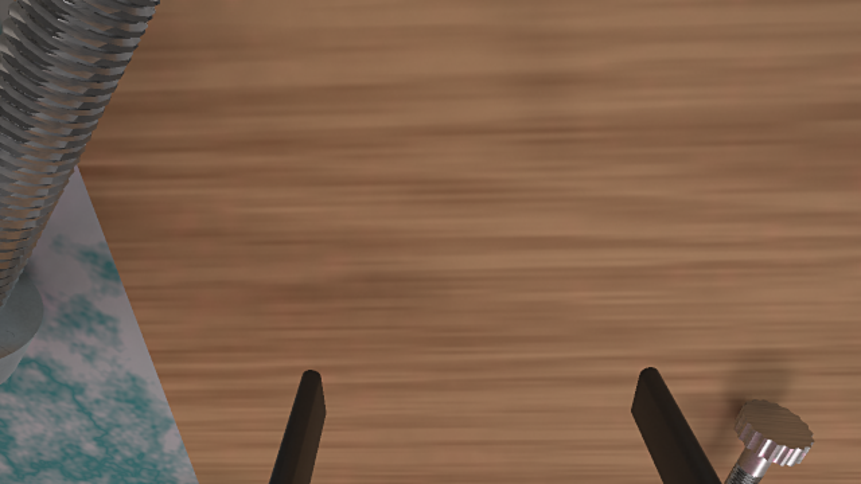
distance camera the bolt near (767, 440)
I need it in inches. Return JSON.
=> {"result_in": 6}
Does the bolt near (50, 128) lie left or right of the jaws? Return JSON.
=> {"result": "left"}
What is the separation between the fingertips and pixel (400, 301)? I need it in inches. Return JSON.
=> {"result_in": 2}
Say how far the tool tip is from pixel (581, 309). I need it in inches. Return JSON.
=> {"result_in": 2}
